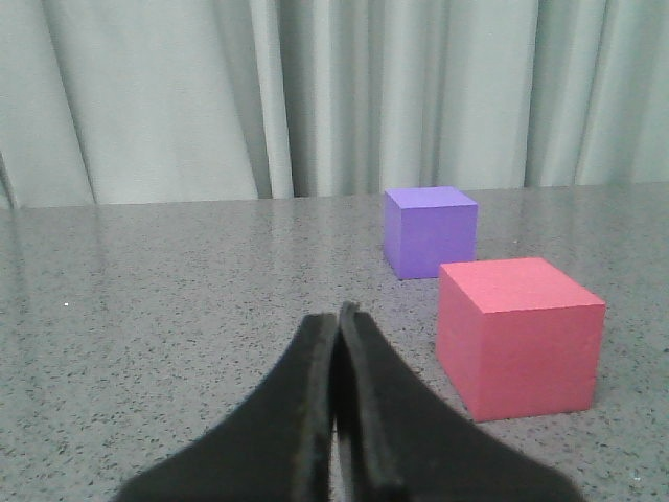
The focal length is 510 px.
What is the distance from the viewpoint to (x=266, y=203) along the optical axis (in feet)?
2.071

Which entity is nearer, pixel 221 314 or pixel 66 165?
pixel 221 314

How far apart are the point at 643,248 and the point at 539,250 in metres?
0.092

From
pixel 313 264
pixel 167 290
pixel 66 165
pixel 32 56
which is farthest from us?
pixel 66 165

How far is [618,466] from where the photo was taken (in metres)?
0.219

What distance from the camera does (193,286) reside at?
0.402 meters

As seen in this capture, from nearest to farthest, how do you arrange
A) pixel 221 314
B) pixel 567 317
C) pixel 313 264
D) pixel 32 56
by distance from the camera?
pixel 567 317 → pixel 221 314 → pixel 313 264 → pixel 32 56

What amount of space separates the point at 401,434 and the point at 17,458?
0.235 meters

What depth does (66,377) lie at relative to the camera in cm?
29.1

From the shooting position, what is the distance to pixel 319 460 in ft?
0.230

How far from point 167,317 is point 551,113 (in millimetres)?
549

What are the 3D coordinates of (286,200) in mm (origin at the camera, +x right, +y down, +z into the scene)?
(-61, -35, 645)

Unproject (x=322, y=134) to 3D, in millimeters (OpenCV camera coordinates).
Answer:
(-16, -116, 639)

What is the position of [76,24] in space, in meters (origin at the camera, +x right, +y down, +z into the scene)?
(-0.288, -0.226, 0.575)

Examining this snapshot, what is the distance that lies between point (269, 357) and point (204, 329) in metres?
0.058

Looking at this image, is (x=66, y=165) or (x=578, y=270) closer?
(x=578, y=270)

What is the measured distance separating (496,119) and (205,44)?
36.7 centimetres

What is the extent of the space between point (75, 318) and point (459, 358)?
0.261 metres

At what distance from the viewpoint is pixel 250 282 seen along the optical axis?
0.406 m

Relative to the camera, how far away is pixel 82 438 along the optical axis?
24.2cm

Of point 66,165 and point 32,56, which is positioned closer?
point 32,56

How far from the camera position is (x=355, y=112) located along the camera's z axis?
0.658 m

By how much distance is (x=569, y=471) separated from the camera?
217 mm
